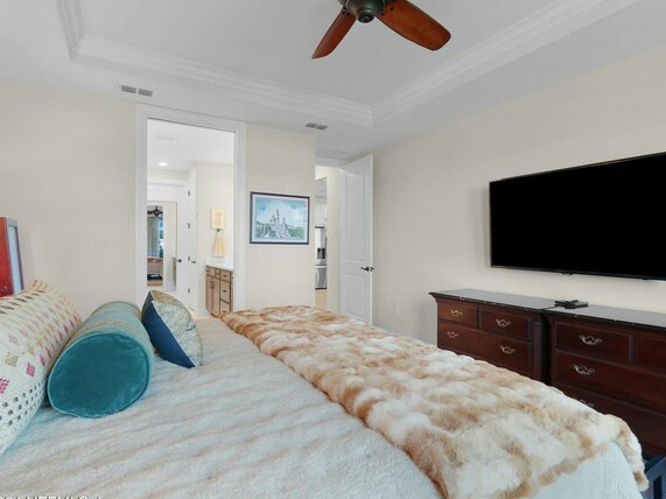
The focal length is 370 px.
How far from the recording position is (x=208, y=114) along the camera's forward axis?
386 centimetres

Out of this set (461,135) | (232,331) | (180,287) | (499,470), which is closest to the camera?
(499,470)

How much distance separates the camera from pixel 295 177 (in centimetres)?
441

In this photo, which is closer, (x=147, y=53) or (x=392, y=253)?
(x=147, y=53)

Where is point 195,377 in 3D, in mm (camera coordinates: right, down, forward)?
(-522, 486, 1438)

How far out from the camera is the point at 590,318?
2.25 metres

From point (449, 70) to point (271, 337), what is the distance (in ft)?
8.52

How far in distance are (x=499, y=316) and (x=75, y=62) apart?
12.2ft

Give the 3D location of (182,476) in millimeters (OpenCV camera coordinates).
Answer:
(-330, 500, 834)

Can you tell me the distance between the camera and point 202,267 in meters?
6.19

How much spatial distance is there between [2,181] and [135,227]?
100 cm

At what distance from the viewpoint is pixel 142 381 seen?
119 cm

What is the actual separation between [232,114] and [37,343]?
3.17m

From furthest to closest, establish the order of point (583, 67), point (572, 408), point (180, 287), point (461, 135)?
point (180, 287) → point (461, 135) → point (583, 67) → point (572, 408)

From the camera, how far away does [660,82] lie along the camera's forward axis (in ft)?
7.76

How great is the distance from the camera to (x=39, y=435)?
1023mm

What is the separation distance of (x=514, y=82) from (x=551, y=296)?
1768 millimetres

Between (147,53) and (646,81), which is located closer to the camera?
(646,81)

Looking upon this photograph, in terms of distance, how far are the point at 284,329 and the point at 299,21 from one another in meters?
2.02

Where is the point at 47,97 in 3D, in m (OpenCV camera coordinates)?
(-2.41, -1.29, 3.23)

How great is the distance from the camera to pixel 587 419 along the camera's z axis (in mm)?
1067

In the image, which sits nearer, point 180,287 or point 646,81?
point 646,81

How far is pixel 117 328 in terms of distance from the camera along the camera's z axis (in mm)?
1239
